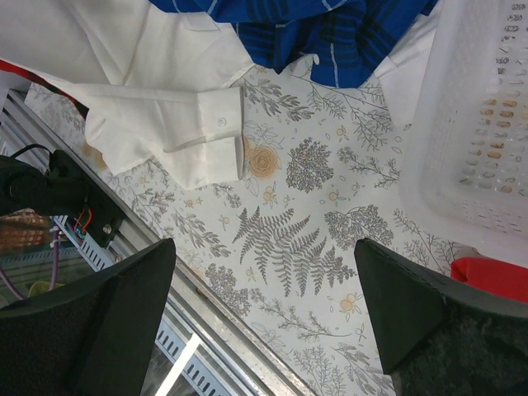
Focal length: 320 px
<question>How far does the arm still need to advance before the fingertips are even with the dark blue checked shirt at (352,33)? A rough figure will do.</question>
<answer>around 24 cm</answer>
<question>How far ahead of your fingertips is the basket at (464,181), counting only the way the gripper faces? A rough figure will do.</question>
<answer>around 13 cm</answer>
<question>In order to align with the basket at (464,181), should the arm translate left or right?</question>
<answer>right</answer>
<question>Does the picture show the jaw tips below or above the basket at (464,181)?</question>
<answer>below</answer>
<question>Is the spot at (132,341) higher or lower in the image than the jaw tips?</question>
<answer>lower</answer>
